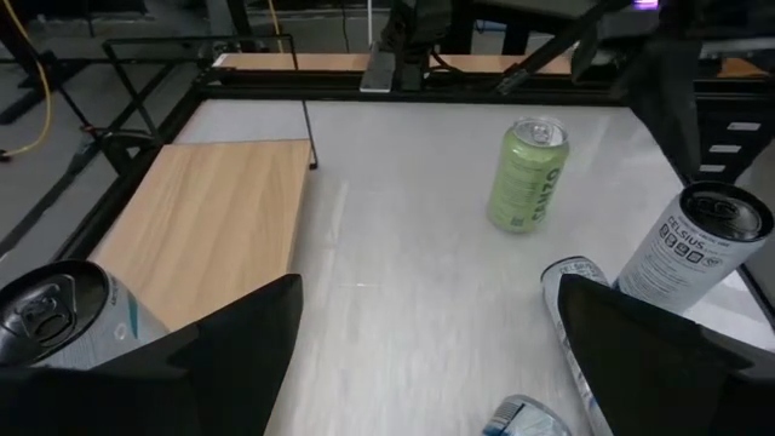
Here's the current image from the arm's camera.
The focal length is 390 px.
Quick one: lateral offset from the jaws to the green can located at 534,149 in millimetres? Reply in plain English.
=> I need to move sideways to line up with the green can located at 534,149, and the move is 125 millimeters to the right.
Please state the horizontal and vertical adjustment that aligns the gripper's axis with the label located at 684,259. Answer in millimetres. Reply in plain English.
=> The in-plane displacement from the gripper axis to the label located at 684,259 amounts to 197 millimeters to the right and 63 millimeters down.
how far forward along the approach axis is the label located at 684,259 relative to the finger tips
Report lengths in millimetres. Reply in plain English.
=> Projected onto the approach axis, the distance from the fingertips to the label located at 684,259 comes to 153 millimeters.
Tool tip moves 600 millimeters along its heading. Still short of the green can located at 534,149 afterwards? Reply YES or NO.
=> NO
